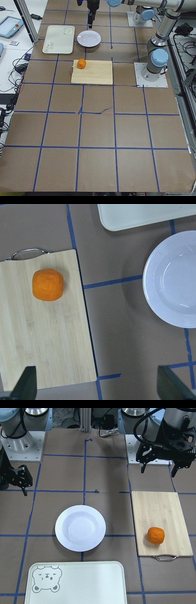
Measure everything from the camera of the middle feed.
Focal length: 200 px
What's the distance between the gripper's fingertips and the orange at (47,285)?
28 centimetres.
